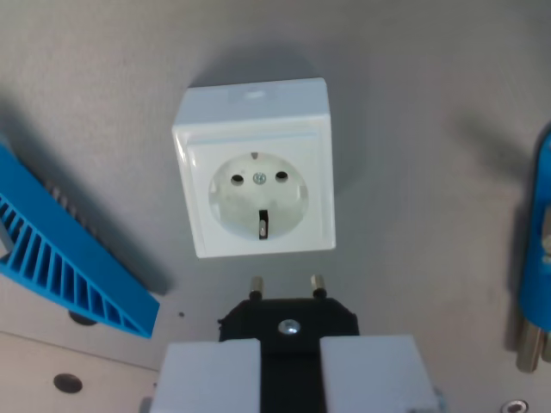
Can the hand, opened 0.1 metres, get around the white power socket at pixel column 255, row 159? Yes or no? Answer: yes
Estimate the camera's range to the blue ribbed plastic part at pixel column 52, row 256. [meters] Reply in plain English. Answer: The distance from the camera to the blue ribbed plastic part at pixel column 52, row 256 comes out to 0.243 metres.
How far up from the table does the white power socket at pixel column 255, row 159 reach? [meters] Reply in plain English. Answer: In this pose, the height of the white power socket at pixel column 255, row 159 is 0.052 metres.
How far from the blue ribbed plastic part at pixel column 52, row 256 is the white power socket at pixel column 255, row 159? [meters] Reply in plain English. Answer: Between the white power socket at pixel column 255, row 159 and the blue ribbed plastic part at pixel column 52, row 256, the distance is 0.109 metres.
